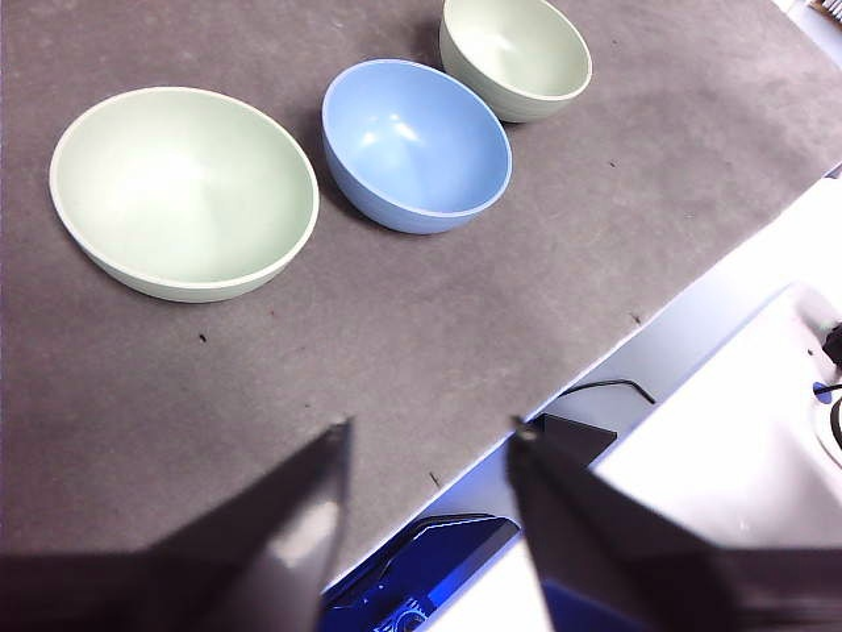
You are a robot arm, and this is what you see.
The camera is 33.5 centimeters above the table.
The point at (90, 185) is 3.4 centimeters above the table.
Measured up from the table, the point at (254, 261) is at 1.7 centimeters.
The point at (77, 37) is 0.0 centimeters above the table.
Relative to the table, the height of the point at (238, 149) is 3.3 centimeters.
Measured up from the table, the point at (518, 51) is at 1.5 centimeters.
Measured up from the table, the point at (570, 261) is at 0.0 centimeters.
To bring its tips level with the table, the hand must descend 22.1 centimeters.
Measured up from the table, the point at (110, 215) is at 1.7 centimeters.
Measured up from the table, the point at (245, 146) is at 3.6 centimeters.
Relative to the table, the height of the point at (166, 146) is 2.8 centimeters.
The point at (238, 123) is 4.6 centimeters above the table.
